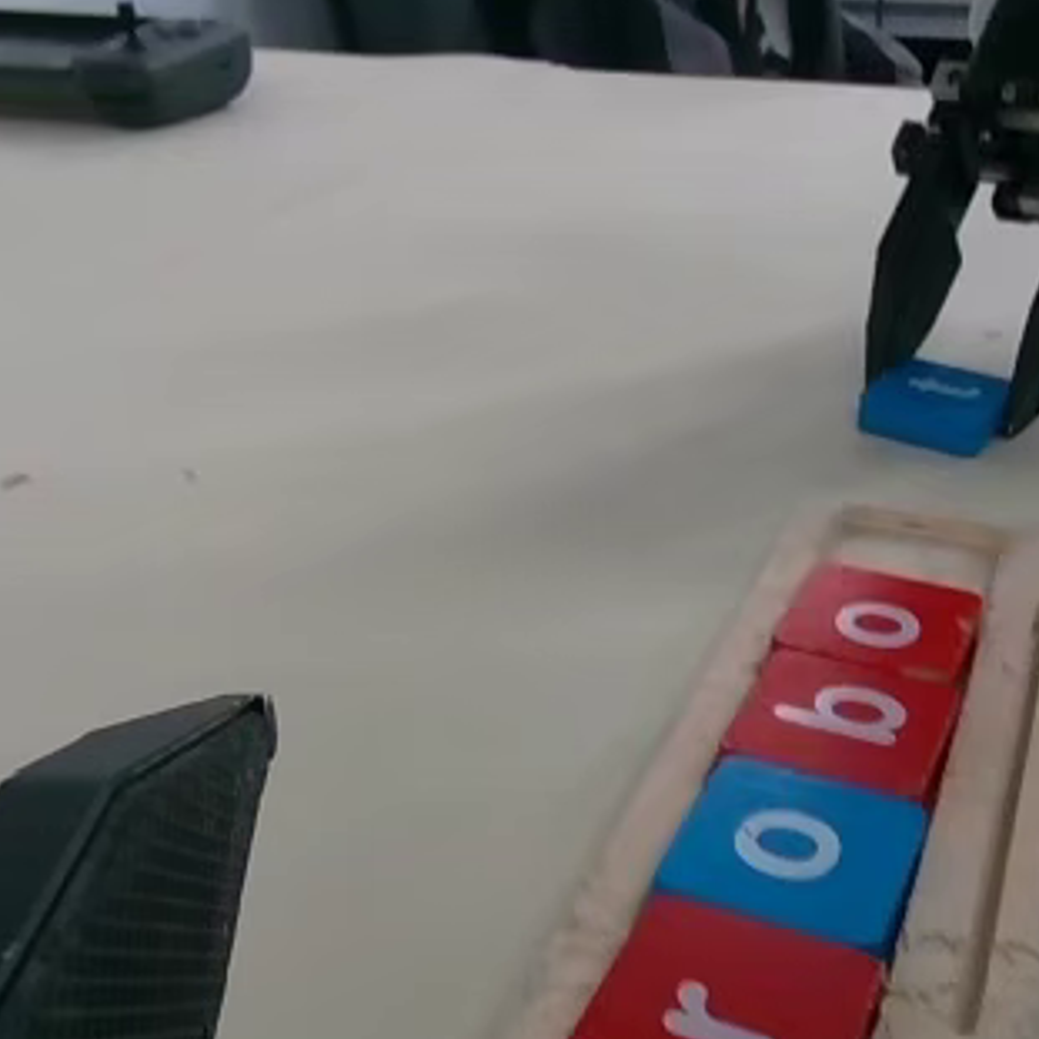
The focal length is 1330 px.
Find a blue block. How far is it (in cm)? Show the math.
Position in the image: (786, 846)
Edge pixels: (689, 816), (909, 884)
Apparent size = sqrt((909 - 689)^2 + (884 - 816)^2) = 230 px
Real size ≈ 3.5 cm
Depth = focal length * real size / apparent size = 1330 * 3.5 / 230 = 20.2 cm
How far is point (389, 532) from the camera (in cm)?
30.9
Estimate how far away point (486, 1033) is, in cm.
18.5
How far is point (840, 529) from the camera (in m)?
0.31
